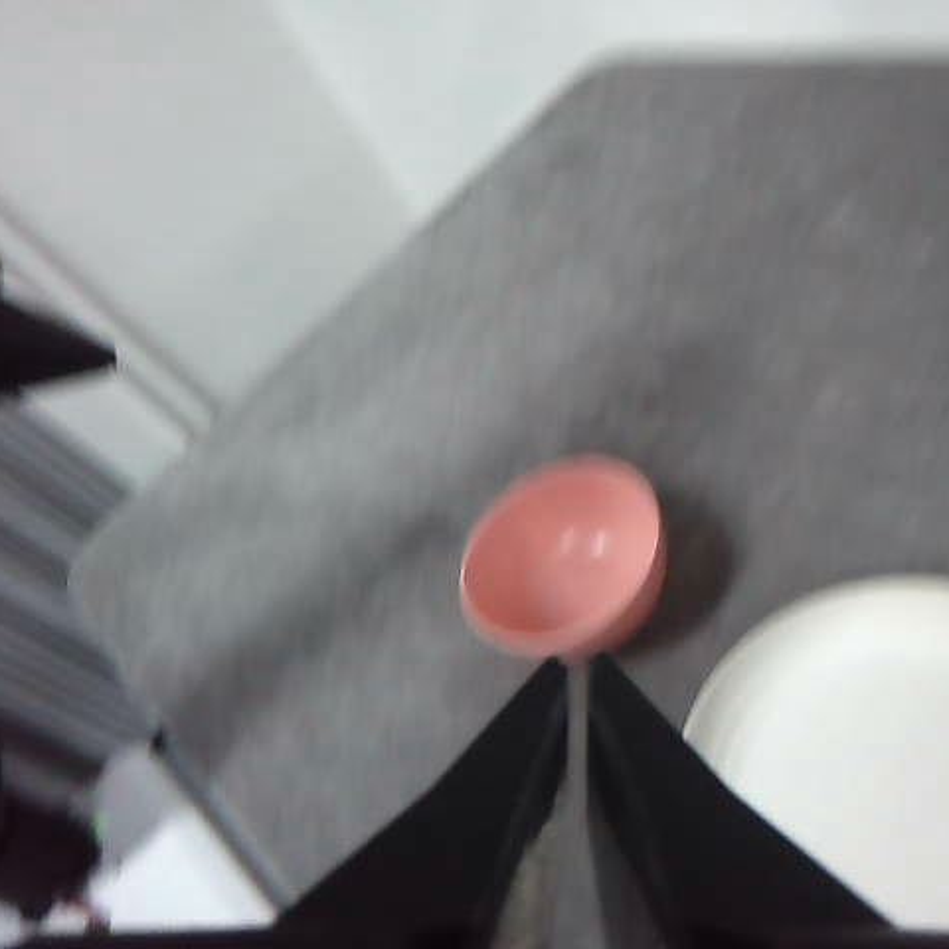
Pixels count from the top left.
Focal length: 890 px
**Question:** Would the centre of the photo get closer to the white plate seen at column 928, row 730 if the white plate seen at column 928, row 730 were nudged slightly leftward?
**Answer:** Yes.

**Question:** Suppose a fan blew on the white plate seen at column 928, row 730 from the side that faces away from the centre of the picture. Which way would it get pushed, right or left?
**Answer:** Left.

